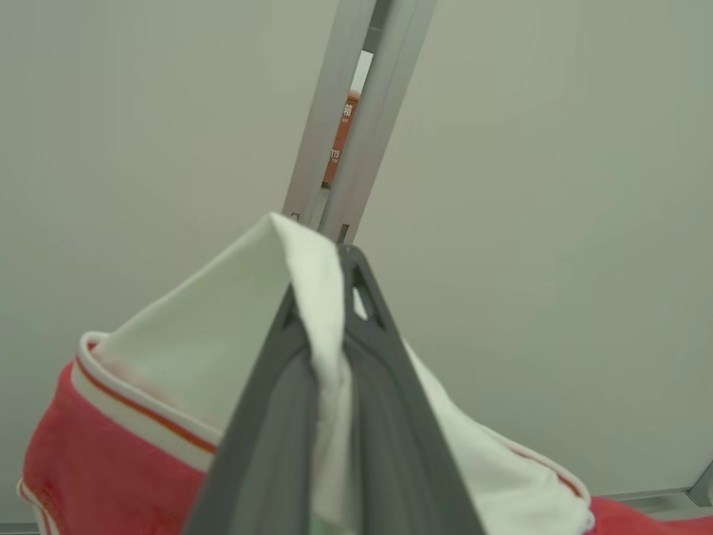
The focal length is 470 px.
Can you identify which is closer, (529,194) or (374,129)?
(374,129)

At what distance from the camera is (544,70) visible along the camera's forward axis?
461 millimetres

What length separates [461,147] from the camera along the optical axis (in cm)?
46.8

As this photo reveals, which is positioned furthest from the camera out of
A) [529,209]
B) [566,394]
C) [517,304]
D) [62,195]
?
[566,394]

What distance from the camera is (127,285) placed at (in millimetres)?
417

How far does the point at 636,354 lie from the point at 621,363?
0.028 metres

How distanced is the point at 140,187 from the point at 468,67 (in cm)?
31.9

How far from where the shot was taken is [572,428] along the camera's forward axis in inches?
30.41

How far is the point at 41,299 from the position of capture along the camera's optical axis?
0.394 meters

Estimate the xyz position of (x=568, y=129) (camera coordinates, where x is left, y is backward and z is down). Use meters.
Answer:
(-0.225, -0.502, -0.148)

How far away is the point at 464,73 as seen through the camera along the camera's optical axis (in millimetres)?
433

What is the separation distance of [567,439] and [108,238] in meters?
0.742

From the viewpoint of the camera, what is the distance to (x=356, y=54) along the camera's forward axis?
393 mm

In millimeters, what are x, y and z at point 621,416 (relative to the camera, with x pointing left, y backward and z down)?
(-433, -807, 244)

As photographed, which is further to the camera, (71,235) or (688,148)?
(688,148)

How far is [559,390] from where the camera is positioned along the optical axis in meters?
0.714

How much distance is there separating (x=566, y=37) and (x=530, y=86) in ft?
0.187

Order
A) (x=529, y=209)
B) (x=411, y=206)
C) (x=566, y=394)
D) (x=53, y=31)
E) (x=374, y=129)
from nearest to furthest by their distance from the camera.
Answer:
(x=53, y=31), (x=374, y=129), (x=411, y=206), (x=529, y=209), (x=566, y=394)

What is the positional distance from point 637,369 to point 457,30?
61.1 centimetres

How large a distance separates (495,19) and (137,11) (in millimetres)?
311

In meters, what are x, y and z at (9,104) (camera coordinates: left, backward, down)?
(0.264, -0.317, -0.124)

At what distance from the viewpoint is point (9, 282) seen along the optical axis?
37.8 centimetres

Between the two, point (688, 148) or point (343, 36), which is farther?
point (688, 148)
